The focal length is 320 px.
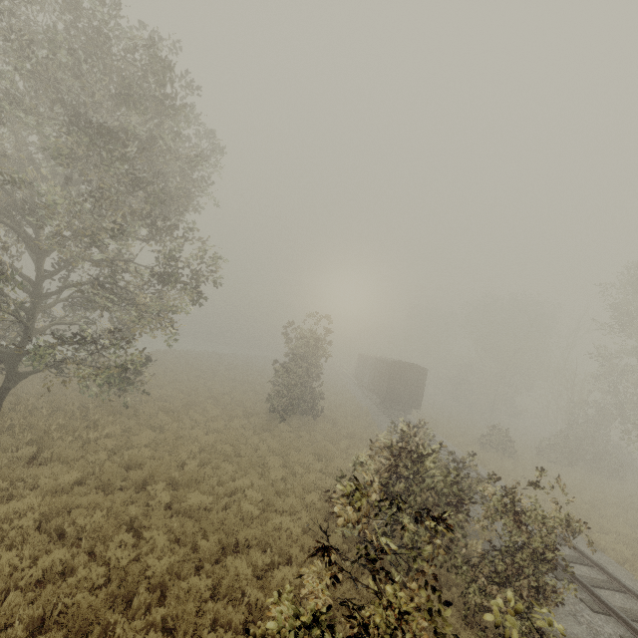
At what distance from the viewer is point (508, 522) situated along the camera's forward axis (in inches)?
256

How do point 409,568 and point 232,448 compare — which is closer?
point 409,568

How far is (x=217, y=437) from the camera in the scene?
14547 mm

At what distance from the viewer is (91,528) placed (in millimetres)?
7445

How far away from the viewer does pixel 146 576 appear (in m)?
6.85

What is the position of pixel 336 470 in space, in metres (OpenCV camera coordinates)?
(0.79, 6.82, 14.41)

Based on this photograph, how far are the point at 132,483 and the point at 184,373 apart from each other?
19639 millimetres

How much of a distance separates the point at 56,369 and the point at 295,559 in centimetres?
1183

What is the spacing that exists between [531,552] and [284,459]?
10192 mm

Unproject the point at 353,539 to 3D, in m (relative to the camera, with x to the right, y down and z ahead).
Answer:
(1.02, 6.53, 9.44)

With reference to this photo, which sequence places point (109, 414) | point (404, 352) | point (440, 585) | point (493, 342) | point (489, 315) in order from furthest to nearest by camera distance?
point (404, 352), point (489, 315), point (493, 342), point (109, 414), point (440, 585)

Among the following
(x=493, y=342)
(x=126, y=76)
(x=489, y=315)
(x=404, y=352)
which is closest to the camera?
(x=126, y=76)

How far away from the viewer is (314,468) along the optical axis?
13961 mm

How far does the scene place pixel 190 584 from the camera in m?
6.43

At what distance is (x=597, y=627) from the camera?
7.40 meters

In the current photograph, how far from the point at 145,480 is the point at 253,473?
361cm

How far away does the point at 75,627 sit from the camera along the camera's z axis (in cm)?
532

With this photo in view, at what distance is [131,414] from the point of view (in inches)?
607

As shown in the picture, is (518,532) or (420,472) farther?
(420,472)

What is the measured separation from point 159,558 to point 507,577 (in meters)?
7.49

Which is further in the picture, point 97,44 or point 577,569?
point 577,569
